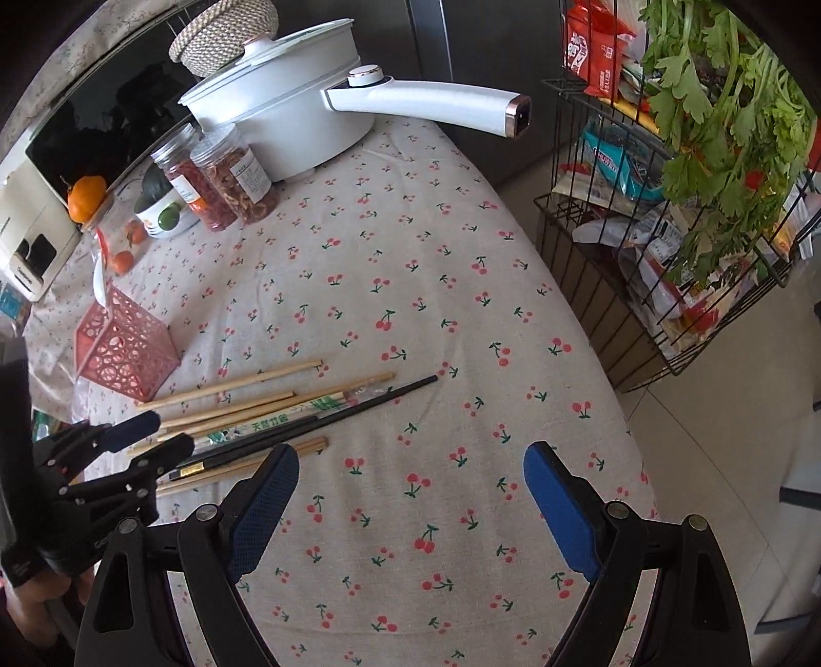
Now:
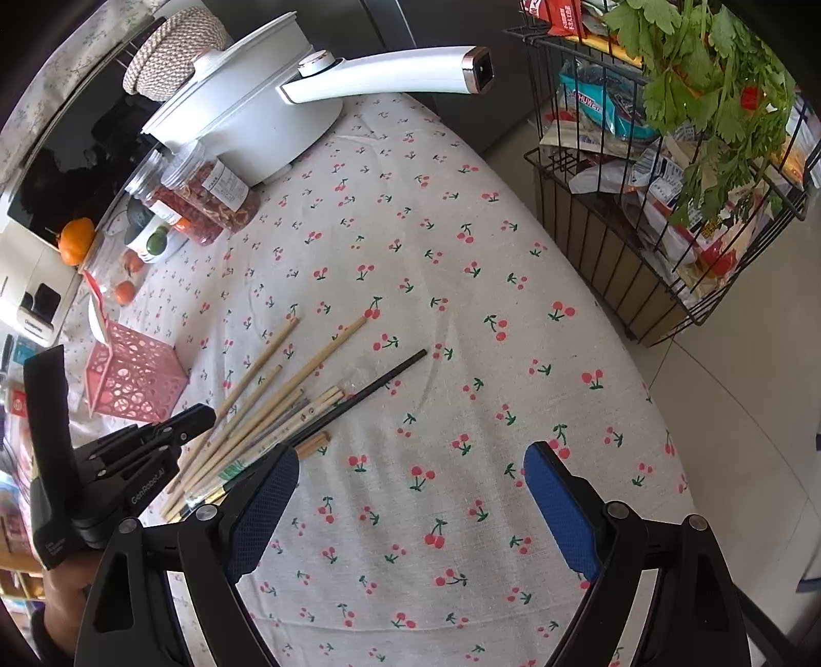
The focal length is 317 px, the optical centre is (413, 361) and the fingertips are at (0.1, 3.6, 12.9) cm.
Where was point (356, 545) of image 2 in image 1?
[343, 545]
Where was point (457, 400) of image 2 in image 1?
[458, 415]
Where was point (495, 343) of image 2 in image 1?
[498, 368]
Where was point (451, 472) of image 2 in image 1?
[446, 481]
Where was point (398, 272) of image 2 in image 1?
[413, 290]
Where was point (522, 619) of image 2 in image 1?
[503, 625]
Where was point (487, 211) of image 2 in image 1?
[501, 247]
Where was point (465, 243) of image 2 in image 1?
[478, 274]
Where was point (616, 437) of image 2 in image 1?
[598, 462]
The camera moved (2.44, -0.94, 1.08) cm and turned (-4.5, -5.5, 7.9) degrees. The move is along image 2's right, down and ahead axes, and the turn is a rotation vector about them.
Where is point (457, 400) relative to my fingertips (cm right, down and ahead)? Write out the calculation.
Match in image 1: (458, 415)
Lens distortion: small
With the camera's turn undone = (458, 415) rotated by (4.5, 5.5, -7.9) degrees = (494, 382)
Shift in x = 494 - 457 = 37 px
Pixels from centre = 494 - 413 = 81 px
Depth = (focal length * move right - pixels from centre * move ahead) / shift = (317 * 2.44 - 81 * 1.08) / 37 = (773.48 - 87.48) / 37 = 686 / 37 = 18.5 cm
Right of the camera = (x - centre x) * depth / focal length = (457 - 413) * 18.5 / 317 = 2.6 cm
Down from the camera = (y - centre y) * depth / focal length = (400 - 361) * 18.5 / 317 = 2.3 cm
From the fingertips = (right, down, depth) - fingertips = (2.6, 2.3, 18.5) - (0.1, 3.6, 12.9) = (2.5, -1.3, 5.6) cm
Between the fingers? no
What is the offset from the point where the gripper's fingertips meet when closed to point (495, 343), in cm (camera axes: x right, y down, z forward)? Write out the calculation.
Match in image 1: (498, 368)
Lens distortion: small
With the camera's turn undone = (498, 368) rotated by (4.5, 5.5, -7.9) degrees = (530, 329)
Shift in x = 530 - 495 = 35 px
Pixels from centre = 530 - 413 = 117 px
Depth = (focal length * move right - pixels from centre * move ahead) / shift = (317 * 2.44 - 117 * 1.08) / 35 = (773.48 - 126.36) / 35 = 647.12 / 35 = 18.5 cm
Right of the camera = (x - centre x) * depth / focal length = (495 - 413) * 18.5 / 317 = 4.8 cm
Down from the camera = (y - centre y) * depth / focal length = (343 - 361) * 18.5 / 317 = -1.1 cm
From the fingertips = (right, down, depth) - fingertips = (4.8, -1.1, 18.5) - (0.1, 3.6, 12.9) = (4.7, -4.7, 5.6) cm
Between the fingers? no
